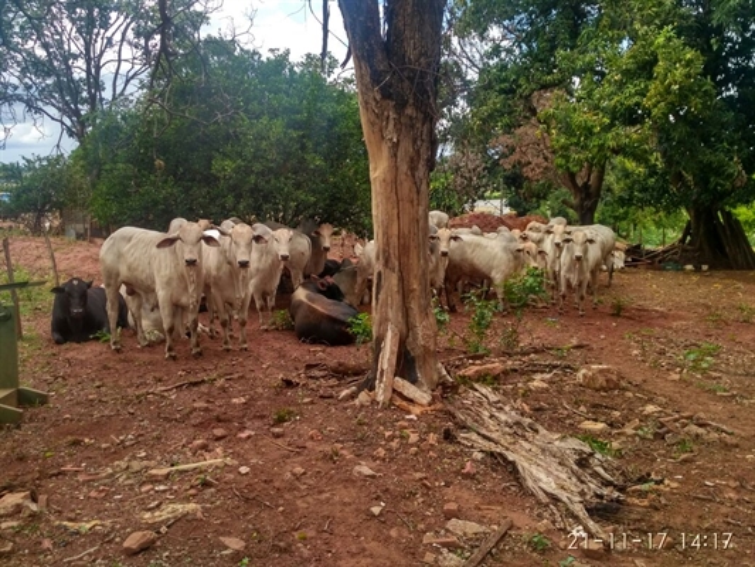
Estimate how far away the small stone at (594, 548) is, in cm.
414.5
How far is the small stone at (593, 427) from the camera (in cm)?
623.8
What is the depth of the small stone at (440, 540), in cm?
412.9
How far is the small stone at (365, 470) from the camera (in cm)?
484.8
